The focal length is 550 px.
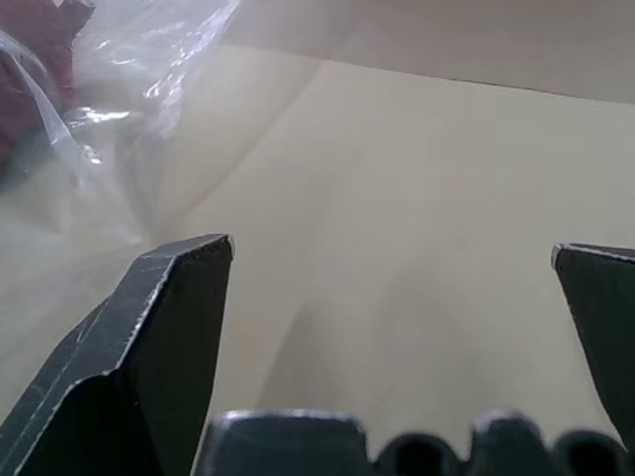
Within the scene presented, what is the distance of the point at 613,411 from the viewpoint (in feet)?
0.265

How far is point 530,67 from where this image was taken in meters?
0.217

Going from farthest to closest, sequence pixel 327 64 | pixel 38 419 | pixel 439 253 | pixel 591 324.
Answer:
pixel 327 64
pixel 439 253
pixel 591 324
pixel 38 419

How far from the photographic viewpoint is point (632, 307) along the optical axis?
7.6cm

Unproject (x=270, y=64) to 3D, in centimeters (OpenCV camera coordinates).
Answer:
(-1.9, -6.9, 22.0)

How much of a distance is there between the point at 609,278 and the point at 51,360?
77 mm

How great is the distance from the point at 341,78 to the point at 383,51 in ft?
0.093

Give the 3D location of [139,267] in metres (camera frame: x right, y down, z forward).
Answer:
(-0.025, 0.004, 0.078)

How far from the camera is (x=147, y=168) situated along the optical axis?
17.0 cm

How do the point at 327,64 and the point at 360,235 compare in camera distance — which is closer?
the point at 360,235

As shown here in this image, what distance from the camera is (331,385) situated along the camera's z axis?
119 mm

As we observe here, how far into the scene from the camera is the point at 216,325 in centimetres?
9.3

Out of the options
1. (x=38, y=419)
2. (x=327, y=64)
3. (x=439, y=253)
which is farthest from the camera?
(x=327, y=64)

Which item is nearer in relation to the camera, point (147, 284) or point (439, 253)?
point (147, 284)

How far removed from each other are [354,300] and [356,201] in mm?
39

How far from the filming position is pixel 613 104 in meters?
0.198

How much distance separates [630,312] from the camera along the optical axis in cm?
7.7

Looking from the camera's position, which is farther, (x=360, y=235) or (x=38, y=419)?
(x=360, y=235)

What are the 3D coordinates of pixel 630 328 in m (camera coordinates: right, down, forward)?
(0.046, 0.013, 0.077)

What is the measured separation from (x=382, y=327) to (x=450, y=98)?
110 mm

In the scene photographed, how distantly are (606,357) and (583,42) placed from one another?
19.7 cm

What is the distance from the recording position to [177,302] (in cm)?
7.4

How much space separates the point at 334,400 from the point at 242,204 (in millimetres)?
69
